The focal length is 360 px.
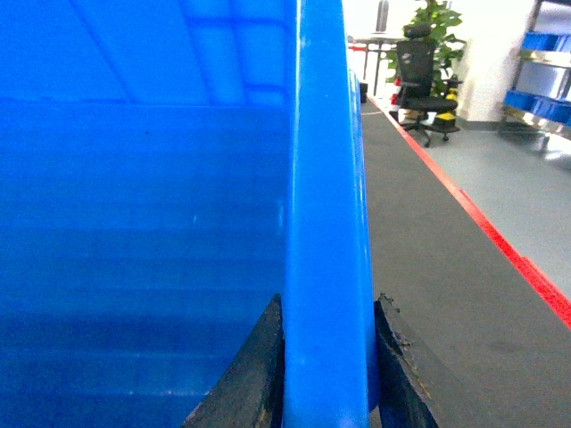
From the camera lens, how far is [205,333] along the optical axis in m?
0.217

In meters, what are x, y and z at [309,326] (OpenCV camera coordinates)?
(0.003, 0.022, 0.073)

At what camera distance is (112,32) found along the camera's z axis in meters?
0.224

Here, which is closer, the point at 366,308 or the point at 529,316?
the point at 366,308

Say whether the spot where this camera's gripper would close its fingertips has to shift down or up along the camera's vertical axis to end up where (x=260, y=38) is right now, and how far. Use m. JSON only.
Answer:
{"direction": "up", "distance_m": 0.137}

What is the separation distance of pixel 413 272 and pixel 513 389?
199mm

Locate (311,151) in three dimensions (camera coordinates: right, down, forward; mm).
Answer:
(5, -17, 87)

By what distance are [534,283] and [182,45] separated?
55.3 centimetres

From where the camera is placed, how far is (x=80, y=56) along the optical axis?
0.247 m

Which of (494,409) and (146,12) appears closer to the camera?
(146,12)

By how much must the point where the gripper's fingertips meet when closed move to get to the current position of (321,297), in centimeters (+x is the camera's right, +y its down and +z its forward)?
(-0.3, -0.7, -2.6)

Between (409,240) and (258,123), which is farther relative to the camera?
(409,240)

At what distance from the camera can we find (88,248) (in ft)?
0.788

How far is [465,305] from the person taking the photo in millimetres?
475

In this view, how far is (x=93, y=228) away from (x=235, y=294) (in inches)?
4.39

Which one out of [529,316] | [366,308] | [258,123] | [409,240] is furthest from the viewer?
[409,240]

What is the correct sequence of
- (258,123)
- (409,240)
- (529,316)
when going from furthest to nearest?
1. (409,240)
2. (529,316)
3. (258,123)

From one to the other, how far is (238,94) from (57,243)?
0.167 meters

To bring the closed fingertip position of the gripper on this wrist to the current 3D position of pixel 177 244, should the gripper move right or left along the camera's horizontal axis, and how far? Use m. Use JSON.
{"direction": "left", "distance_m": 0.086}

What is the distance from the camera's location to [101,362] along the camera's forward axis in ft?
0.700

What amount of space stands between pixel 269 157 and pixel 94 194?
5.11 inches

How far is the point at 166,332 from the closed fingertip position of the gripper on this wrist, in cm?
15.2

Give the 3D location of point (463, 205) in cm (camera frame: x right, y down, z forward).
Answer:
(35.3, -3.2, 73.3)

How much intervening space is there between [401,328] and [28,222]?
0.269 meters

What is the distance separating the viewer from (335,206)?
0.081m

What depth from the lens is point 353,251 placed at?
0.256ft

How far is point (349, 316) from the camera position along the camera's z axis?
73 mm
